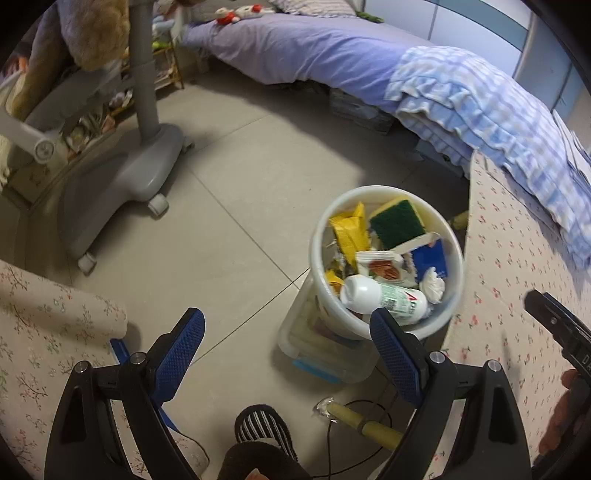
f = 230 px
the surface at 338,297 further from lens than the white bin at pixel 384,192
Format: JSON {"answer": false}
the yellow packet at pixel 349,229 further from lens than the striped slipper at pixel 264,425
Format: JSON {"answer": false}
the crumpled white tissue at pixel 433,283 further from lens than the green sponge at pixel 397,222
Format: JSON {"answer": false}
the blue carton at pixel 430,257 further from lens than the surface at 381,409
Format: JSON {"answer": false}
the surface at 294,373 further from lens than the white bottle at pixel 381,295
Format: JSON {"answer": true}
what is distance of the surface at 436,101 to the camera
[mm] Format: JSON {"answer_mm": 324}
